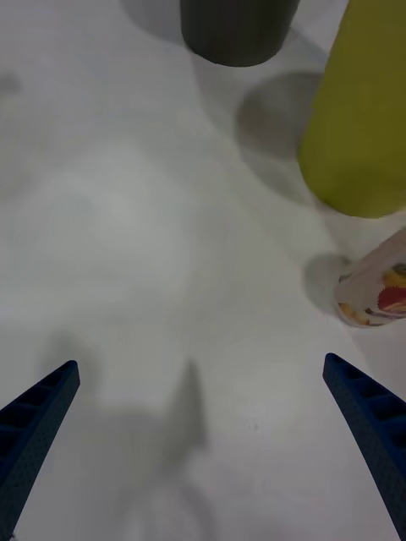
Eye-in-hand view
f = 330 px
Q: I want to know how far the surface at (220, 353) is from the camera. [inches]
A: Roughly 12.7 in.
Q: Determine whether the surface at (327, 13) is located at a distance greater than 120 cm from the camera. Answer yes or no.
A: No.
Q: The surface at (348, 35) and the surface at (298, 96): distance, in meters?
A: Roughly 0.202 m.
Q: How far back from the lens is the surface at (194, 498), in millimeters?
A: Roughly 276 mm.
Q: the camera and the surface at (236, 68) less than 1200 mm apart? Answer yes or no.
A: Yes.
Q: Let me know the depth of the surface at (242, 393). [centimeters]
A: Roughly 31.1 cm.
